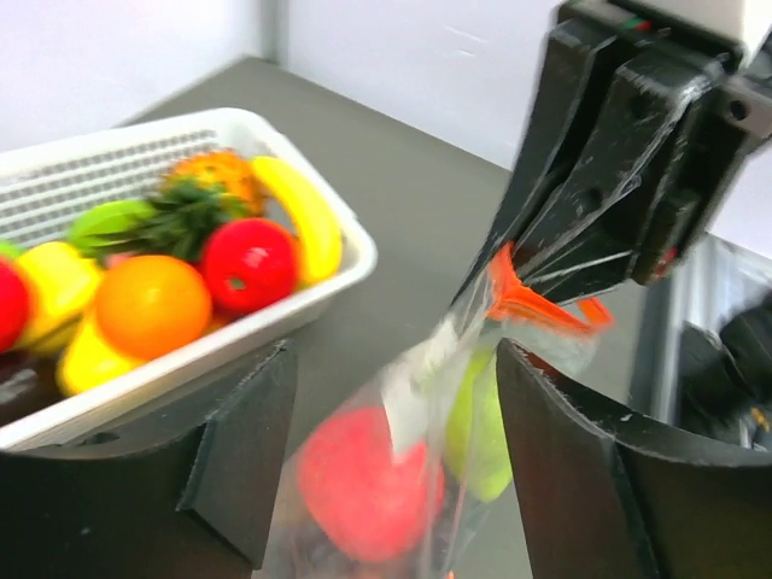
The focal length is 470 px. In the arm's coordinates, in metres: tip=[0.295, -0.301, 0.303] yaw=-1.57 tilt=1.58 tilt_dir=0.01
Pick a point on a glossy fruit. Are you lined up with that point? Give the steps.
Glossy fruit: at (151, 300)
Where the gripper would land if it went straight down: (340, 552)
Offset right in the picture ≈ -0.146 m
Offset up in the picture ≈ 0.115 m
Picture right, in the arm's axes = (cos(yaw), sin(yaw)) = (cos(-1.57), sin(-1.57)) = (0.001, -1.000)
Picture up, in the arm's axes = (-sin(yaw), cos(yaw)) = (1.000, 0.001)
Move = offset right × picture right + offset up × picture up = -0.146 × (0.001, -1.000) + 0.115 × (1.000, 0.001) = (0.115, 0.146) m
New position = tip + move = (0.295, -0.301) + (0.115, 0.146) = (0.410, -0.155) m
Distance to move = √(0.115² + 0.146²) = 0.186 m
Lined up (within 0.02 m)? 0.186 ≥ 0.02, so no
